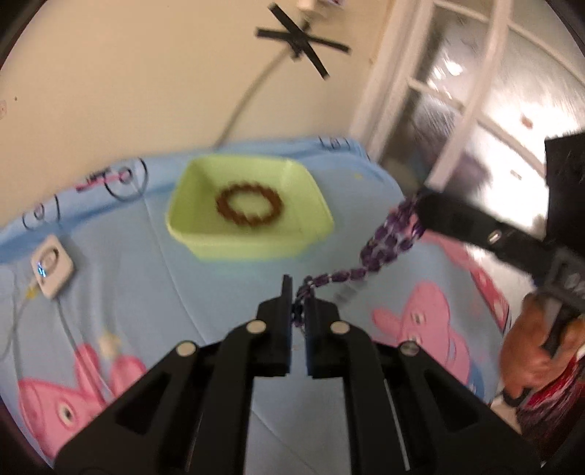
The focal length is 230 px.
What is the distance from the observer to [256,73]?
30.2 centimetres

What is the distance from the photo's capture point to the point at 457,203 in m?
0.085

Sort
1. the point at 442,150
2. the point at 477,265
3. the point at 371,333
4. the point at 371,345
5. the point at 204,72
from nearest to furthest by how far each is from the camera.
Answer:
the point at 371,345, the point at 371,333, the point at 204,72, the point at 477,265, the point at 442,150

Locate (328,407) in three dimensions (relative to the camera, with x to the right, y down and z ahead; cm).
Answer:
(2.8, 14.8, 14.7)

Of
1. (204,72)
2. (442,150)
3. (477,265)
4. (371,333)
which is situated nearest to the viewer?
(371,333)

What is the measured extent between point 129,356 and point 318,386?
168 mm

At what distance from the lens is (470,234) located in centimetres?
8.4

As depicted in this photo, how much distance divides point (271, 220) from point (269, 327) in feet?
0.725

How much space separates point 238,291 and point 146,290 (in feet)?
0.319

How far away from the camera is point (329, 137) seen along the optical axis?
48.8 cm

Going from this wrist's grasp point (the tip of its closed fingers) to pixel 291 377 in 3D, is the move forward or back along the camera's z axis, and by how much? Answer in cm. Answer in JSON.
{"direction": "forward", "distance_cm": 3.3}

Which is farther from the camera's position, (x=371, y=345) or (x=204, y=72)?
(x=204, y=72)

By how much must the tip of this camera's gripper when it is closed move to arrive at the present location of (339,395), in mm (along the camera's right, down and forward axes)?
(39, 108, 26)

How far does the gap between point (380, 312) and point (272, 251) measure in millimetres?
137

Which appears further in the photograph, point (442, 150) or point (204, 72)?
point (442, 150)

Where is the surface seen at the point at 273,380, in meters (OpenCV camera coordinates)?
(-0.018, 0.123, 0.158)

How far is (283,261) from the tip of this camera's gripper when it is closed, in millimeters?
126

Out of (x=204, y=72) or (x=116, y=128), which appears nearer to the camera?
(x=116, y=128)

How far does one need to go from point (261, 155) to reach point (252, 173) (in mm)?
78

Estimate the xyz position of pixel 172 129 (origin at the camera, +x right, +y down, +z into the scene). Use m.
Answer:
(-0.186, -0.156, 0.280)

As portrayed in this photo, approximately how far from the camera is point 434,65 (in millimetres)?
358

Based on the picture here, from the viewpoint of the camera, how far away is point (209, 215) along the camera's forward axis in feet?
0.893

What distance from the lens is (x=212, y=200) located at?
29.2 centimetres

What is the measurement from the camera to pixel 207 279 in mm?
215

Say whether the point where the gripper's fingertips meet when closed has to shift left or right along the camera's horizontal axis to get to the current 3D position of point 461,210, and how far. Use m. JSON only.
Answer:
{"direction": "right", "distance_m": 0.077}

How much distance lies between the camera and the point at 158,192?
11.14 inches

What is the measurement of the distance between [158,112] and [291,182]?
230mm
